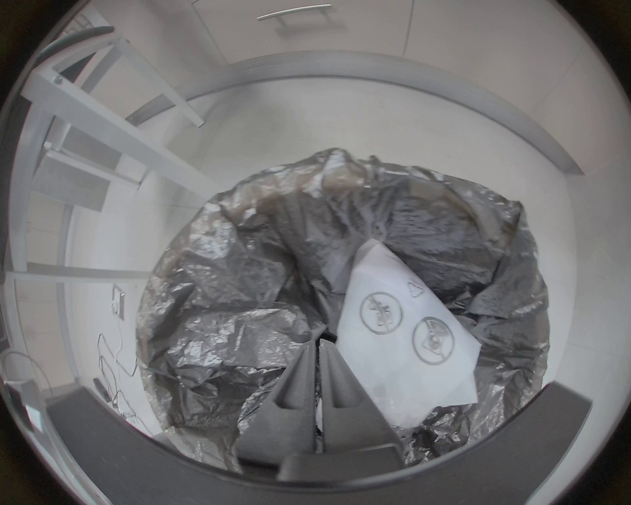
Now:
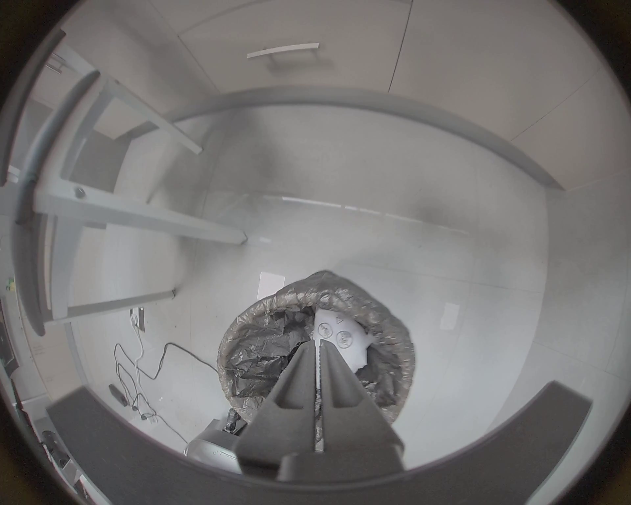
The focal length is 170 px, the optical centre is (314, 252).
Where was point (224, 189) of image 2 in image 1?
[222, 156]
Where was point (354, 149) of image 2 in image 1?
[369, 114]
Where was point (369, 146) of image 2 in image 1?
[385, 112]
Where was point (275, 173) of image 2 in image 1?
[280, 136]
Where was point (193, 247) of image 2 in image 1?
[179, 220]
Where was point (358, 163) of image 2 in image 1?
[375, 127]
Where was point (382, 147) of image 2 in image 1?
[399, 114]
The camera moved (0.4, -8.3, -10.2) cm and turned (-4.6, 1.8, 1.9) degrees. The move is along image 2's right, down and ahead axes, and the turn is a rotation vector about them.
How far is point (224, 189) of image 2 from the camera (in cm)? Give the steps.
Match in image 1: (222, 156)
Lens distortion: too large to triangulate
Estimated depth ≈ 44.3 cm
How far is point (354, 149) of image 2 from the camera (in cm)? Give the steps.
Match in image 1: (369, 114)
Lens distortion: too large to triangulate
Estimated depth ≈ 40.6 cm
